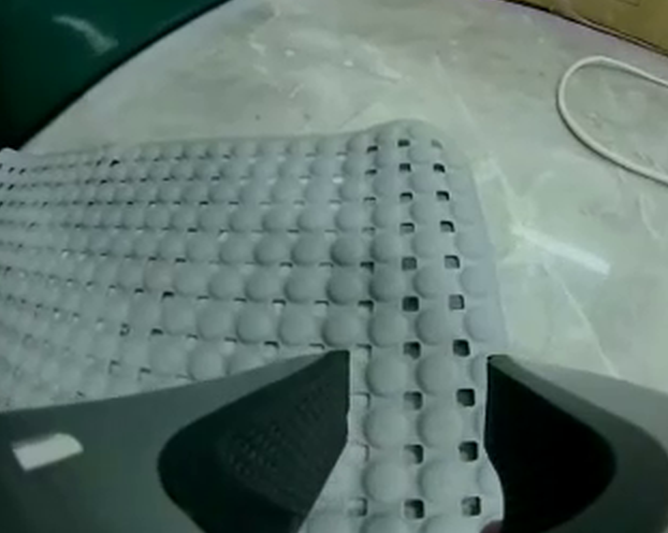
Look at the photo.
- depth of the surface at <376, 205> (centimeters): 23.7
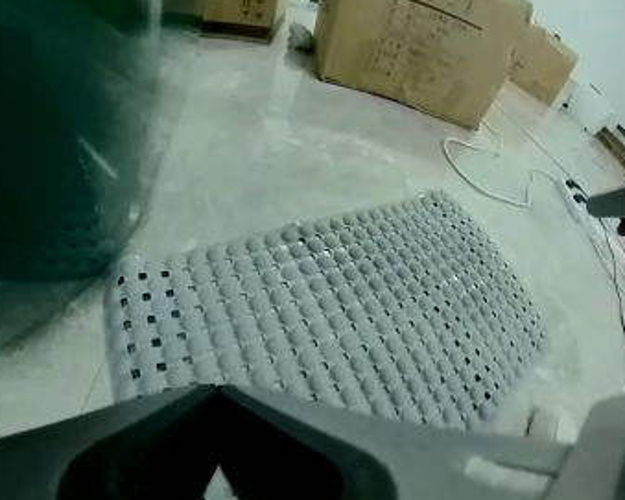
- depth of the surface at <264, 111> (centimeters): 60.8
